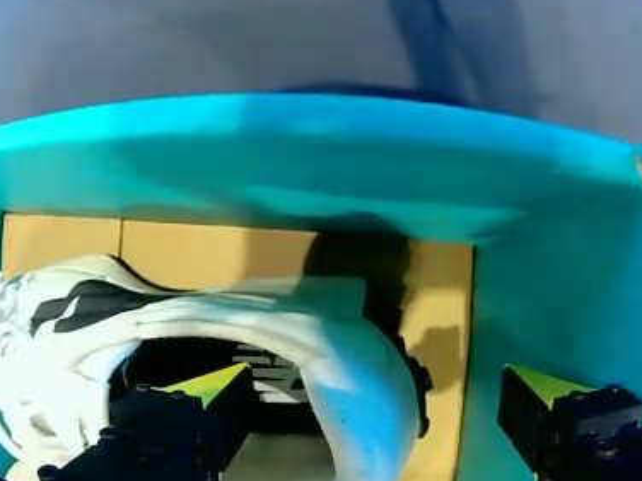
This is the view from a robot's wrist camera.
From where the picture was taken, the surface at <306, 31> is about 21.1 centimeters away.
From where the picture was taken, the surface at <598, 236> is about 7.9 centimeters away.
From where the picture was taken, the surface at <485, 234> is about 15.4 centimeters away.
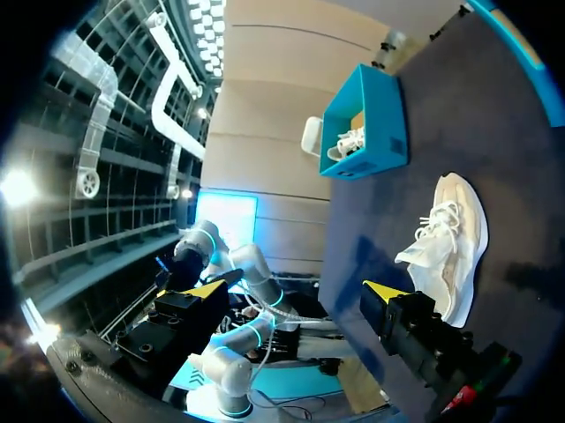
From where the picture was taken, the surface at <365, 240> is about 60.7 centimeters away.
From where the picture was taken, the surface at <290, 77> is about 185.7 centimeters away.
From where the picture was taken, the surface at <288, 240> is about 214.3 centimeters away.
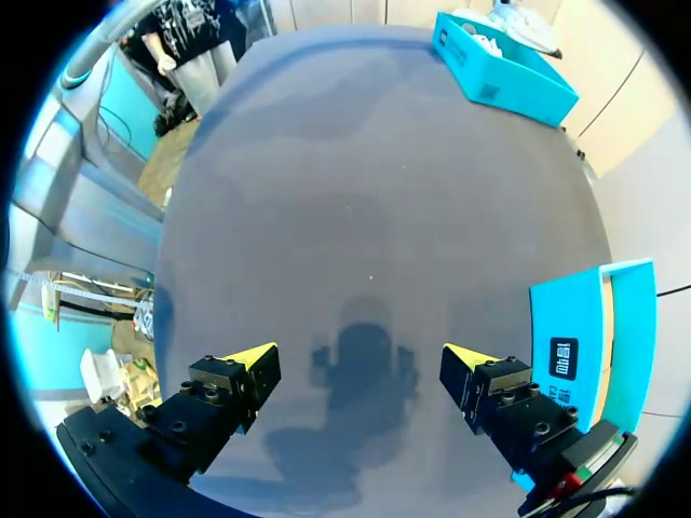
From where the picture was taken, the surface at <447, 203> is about 30.9 centimeters away.
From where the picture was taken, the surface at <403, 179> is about 31.9 centimeters away.
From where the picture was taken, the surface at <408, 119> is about 34.8 centimeters away.
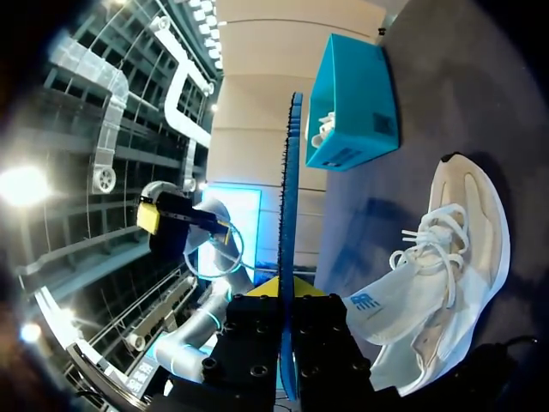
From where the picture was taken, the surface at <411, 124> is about 24.4 centimeters away.
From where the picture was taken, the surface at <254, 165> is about 194.8 centimeters away.
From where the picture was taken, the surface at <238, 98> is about 183.4 centimeters away.
